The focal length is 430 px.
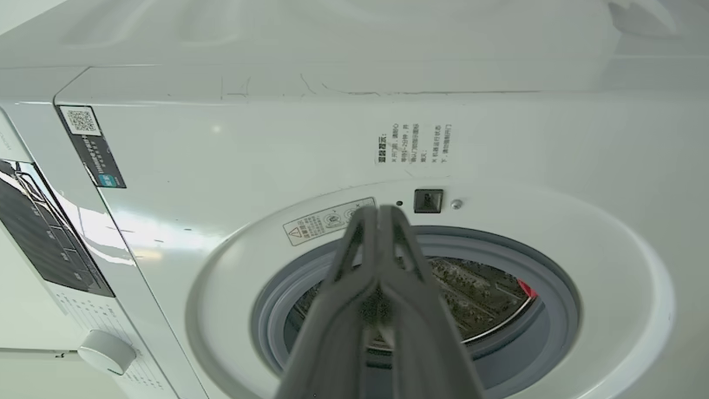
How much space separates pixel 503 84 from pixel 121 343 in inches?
17.74

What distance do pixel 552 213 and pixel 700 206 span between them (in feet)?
0.342

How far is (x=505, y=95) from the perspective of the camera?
9.94 inches

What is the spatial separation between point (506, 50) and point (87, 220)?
34.1cm

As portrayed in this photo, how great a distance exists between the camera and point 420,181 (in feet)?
1.038

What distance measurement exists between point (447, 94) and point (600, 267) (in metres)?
0.240

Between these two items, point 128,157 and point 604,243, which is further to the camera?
point 604,243

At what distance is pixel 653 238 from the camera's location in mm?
320

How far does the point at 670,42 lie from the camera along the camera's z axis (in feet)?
1.007

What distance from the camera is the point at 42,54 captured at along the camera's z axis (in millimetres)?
325

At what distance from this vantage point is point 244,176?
0.298 meters

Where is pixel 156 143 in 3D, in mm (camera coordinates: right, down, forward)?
(-130, -37, 284)

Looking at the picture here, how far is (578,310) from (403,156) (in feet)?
0.904

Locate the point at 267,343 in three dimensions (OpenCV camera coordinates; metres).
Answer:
(-0.094, 0.155, 0.466)

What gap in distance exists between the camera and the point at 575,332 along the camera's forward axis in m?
0.436

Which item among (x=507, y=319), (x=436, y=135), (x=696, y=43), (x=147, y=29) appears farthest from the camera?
(x=507, y=319)

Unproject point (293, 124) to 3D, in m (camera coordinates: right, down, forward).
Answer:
(-0.038, -0.048, 0.270)

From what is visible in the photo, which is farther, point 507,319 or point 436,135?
point 507,319

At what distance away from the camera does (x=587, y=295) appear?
400 millimetres

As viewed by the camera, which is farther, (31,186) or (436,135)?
(31,186)

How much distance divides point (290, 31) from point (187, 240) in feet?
0.615

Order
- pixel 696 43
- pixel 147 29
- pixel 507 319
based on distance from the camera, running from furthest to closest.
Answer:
pixel 507 319 > pixel 147 29 > pixel 696 43

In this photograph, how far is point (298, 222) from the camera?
1.148ft
